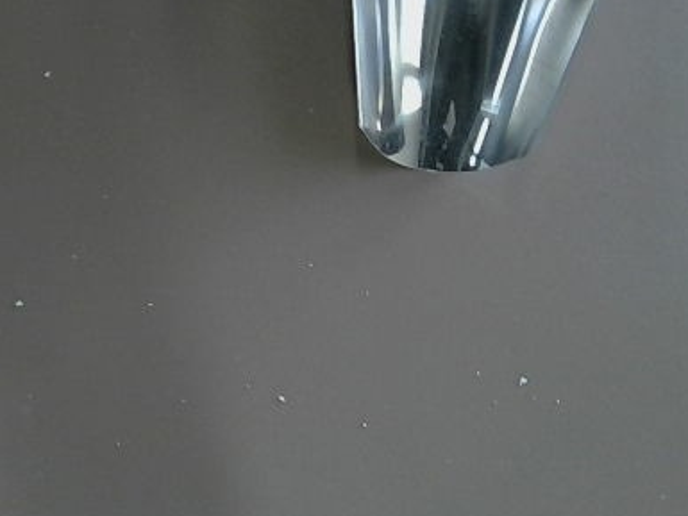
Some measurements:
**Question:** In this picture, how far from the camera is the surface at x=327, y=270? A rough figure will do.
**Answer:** 35 cm

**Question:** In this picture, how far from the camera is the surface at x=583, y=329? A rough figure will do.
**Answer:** 36 cm

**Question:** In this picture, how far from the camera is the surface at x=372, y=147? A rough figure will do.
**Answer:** 35 cm

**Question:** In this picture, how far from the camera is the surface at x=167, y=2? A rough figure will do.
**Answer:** 33 cm

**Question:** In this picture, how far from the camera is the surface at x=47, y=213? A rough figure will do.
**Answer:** 34 cm

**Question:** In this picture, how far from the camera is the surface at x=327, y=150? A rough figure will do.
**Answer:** 34 cm

